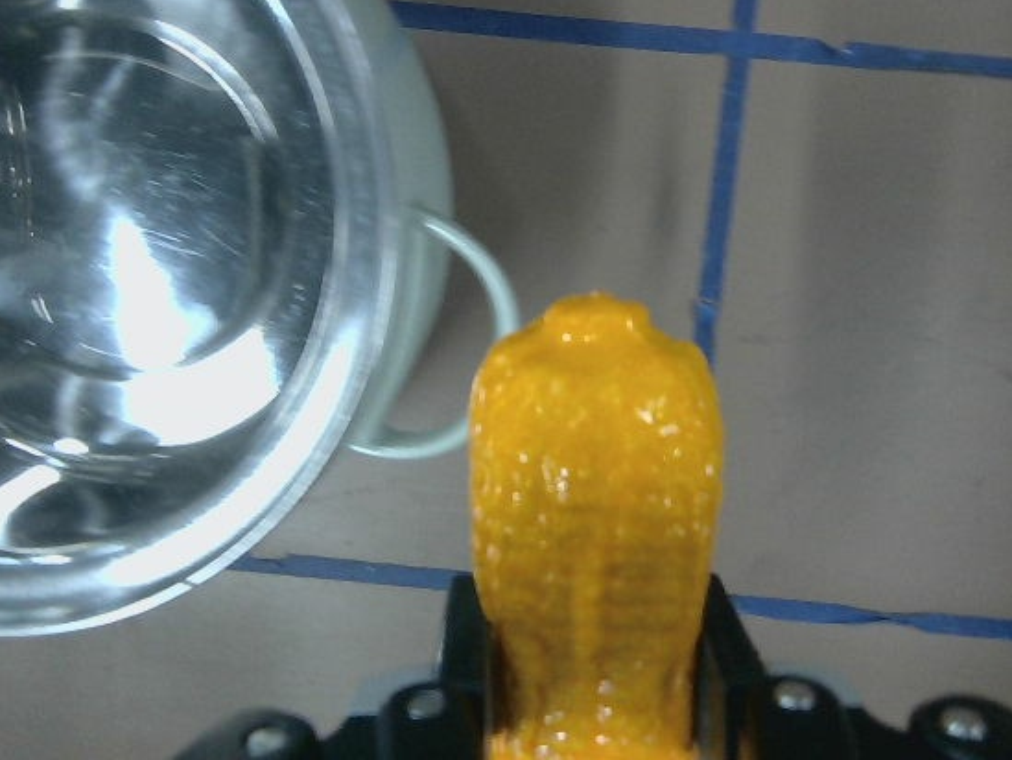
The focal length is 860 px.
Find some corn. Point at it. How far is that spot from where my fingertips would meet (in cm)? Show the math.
Where the fingertips would meet: at (582, 626), depth ≈ 16.0 cm
Corn: at (601, 482), depth ≈ 13.5 cm
Forward = object depth - fingertip depth = 13.5 - 16.0 = -2.5 cm
Right of the fingertips ≈ 0.1 cm
Down from the fingertips ≈ -3.2 cm
Total distance = sqrt(forward^2 + right^2 + down^2) = sqrt((-2.5)^2 + 0.1^2 + (-3.2)^2) = 4.1 cm
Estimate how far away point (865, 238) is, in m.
0.341
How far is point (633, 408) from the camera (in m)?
0.137
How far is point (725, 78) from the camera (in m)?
0.334
